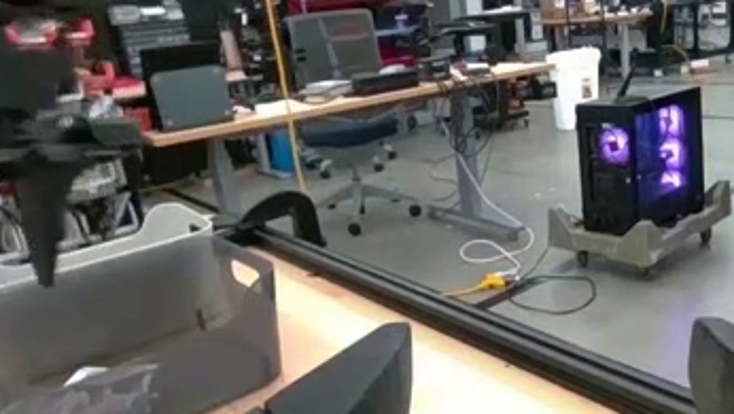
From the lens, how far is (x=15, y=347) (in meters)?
0.55

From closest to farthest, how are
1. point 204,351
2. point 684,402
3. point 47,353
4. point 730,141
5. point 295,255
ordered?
point 684,402
point 204,351
point 47,353
point 295,255
point 730,141

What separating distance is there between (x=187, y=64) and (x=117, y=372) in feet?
8.33

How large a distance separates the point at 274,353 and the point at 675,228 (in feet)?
7.49

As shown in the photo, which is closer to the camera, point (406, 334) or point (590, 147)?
point (406, 334)

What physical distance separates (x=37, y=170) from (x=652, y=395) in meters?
0.38

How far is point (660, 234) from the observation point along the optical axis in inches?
95.25

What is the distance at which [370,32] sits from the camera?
3.39m

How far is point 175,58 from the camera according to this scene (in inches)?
111.42

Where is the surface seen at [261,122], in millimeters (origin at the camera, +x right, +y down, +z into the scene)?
(-391, -326, 2779)

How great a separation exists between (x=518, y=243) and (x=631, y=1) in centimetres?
244.8

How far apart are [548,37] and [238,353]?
14.543 ft

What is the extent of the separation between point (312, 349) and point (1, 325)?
0.22 metres

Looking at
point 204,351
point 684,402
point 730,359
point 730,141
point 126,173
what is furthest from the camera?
point 730,141

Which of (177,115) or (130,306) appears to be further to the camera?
(177,115)

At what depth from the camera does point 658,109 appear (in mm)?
2457

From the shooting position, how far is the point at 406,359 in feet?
0.32

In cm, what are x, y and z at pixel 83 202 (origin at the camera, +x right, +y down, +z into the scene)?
(-103.7, -1.2, 277.0)

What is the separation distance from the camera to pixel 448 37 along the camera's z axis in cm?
355.9

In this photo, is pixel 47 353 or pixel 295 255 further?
pixel 295 255

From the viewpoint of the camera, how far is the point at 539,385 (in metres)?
0.43

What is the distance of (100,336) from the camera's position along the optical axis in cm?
57.8

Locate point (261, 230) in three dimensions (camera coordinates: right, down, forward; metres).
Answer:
(-0.123, 0.029, 0.871)
